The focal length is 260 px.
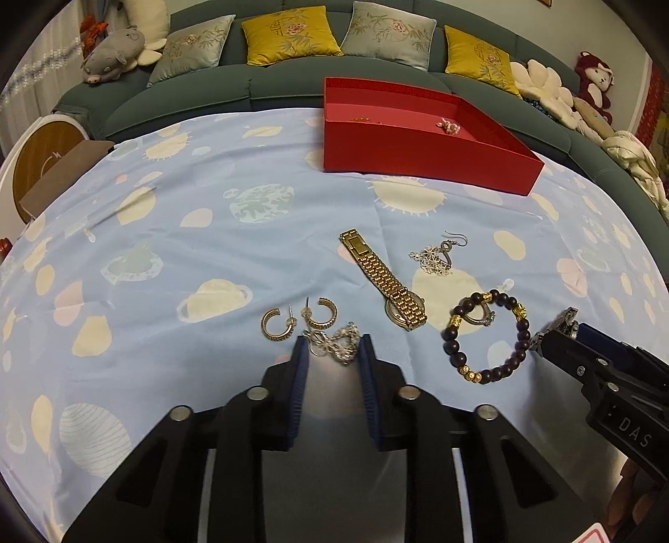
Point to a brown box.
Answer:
[63,178]

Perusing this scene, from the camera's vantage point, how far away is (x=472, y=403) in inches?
4.33

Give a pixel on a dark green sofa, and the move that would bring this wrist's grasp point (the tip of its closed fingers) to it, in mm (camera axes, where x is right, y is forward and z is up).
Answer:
(272,90), offset (-207, 528, 655)

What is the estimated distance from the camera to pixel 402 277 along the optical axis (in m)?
0.15

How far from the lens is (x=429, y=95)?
0.33 m

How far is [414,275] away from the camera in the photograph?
0.15 meters

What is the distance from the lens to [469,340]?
5.16 inches

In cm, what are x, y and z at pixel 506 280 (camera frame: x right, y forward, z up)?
(12.2, 15.7, 0.1)

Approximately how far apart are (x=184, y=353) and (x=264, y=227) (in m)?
0.10

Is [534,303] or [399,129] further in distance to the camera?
[399,129]

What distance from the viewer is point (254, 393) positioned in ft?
0.25

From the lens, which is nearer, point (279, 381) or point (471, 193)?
point (279, 381)

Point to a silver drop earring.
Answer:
(435, 257)

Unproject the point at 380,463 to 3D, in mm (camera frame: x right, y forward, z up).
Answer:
(20, 94, -82)

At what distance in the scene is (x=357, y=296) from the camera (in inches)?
5.73

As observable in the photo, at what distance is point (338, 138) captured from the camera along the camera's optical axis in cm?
19.0

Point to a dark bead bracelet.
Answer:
(487,336)

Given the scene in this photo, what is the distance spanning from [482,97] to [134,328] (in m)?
1.14

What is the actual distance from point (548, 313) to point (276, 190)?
0.23 meters

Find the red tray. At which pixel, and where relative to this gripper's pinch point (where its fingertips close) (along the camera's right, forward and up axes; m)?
(418, 157), offset (0.074, 0.074, 0.145)

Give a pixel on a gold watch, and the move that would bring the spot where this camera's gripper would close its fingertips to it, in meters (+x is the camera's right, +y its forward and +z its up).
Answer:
[385, 282], offset (0.029, 0.020, 0.034)

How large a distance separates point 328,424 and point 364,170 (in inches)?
7.95

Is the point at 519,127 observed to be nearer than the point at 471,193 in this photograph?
No
